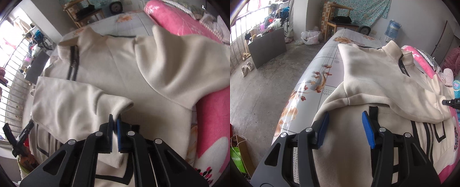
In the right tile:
Which is at a greater distance from the camera, the flower-print tabletop at (x=321, y=69) or the wooden chair at (x=339, y=24)? the wooden chair
What distance separates the cream zip-up sweatshirt at (x=374, y=80) from the camera? ~17.6 centimetres
farther from camera: the surface at (x=404, y=143) or the surface at (x=364, y=77)? the surface at (x=364, y=77)
